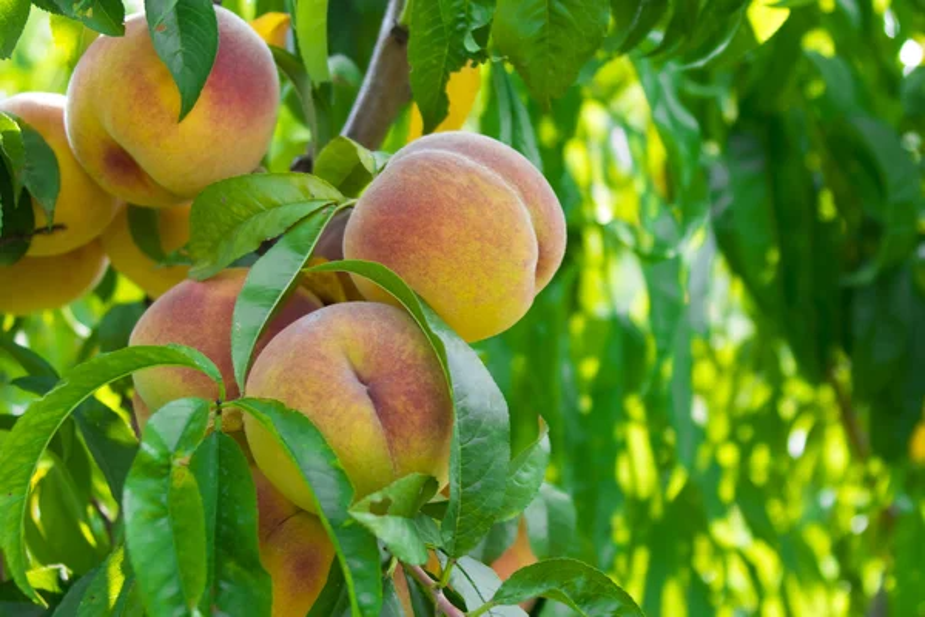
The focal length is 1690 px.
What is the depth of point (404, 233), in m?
0.597
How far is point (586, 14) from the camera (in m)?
0.638
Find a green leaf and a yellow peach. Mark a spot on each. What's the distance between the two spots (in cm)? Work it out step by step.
Green leaf: pixel (470, 415), depth: about 55.5 cm
Yellow peach: pixel (461, 230), depth: about 59.9 cm
Offset in the image plane: about 6.3 cm
Depth offset = 59.9 - 55.5 = 4.4 cm
Distance = sqrt(offset in the image plane^2 + depth offset^2) = sqrt(6.3^2 + 4.4^2) = 7.7 cm
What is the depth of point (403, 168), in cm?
61.4
